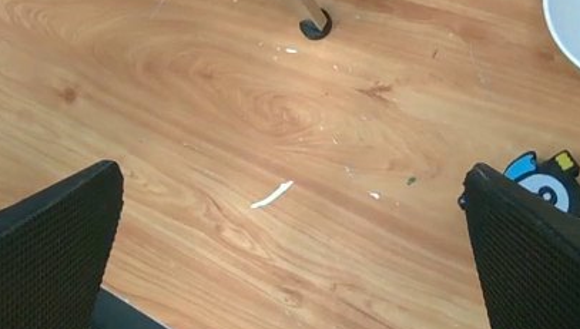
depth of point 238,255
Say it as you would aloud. four hundred twenty-four millimetres
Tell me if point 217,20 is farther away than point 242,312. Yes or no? yes
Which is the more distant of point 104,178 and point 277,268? point 277,268
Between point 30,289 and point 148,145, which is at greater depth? point 148,145
